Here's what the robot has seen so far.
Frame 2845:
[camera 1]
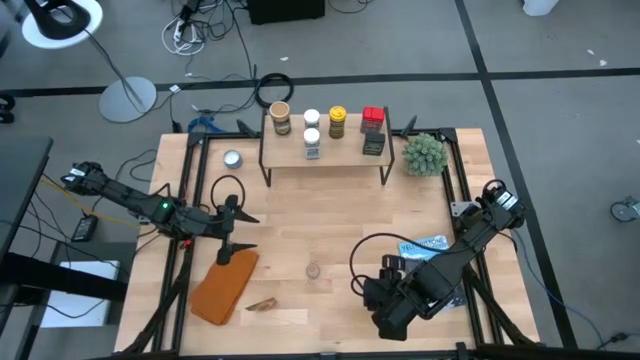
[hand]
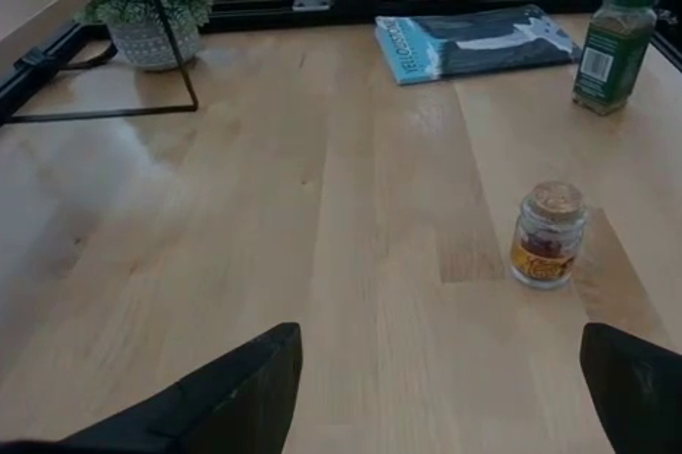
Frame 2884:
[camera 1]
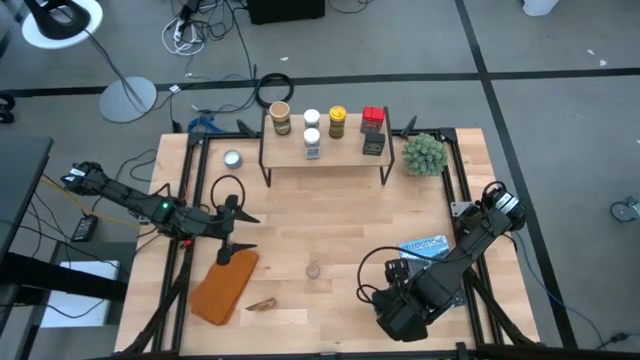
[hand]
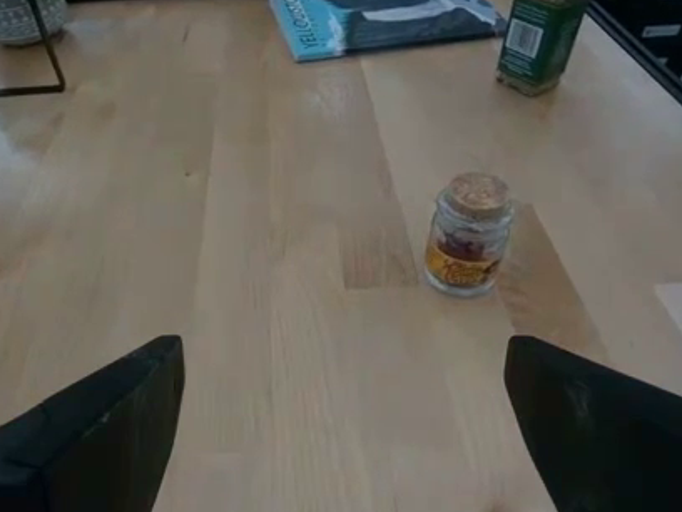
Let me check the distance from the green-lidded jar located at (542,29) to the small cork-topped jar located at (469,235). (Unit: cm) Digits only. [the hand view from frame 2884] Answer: 24.2
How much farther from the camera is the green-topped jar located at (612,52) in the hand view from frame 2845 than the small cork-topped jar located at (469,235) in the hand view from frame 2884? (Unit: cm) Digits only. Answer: 14.0
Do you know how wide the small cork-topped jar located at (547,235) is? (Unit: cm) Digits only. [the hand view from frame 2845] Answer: 3.8
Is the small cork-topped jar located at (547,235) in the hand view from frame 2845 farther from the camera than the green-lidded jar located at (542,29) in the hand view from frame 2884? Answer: No
